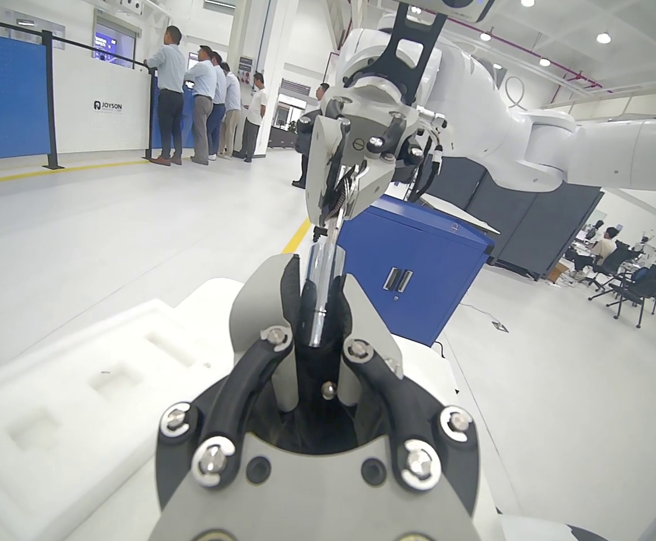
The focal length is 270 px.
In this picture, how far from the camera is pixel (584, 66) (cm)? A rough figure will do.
530 centimeters.
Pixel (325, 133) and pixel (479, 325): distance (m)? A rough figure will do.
2.61 meters.
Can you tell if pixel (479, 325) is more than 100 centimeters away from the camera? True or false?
True.
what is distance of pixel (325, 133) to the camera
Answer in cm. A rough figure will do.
16 centimeters.
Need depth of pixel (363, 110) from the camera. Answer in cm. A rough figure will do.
19 centimeters.
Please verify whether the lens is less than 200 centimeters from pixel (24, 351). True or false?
True.
